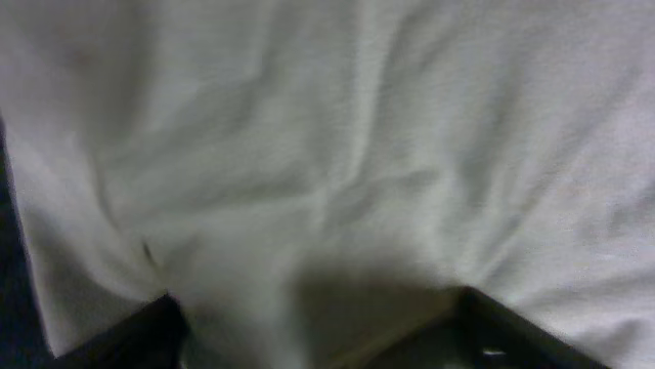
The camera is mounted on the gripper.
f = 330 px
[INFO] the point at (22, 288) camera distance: 4 inches
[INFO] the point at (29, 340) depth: 4 inches
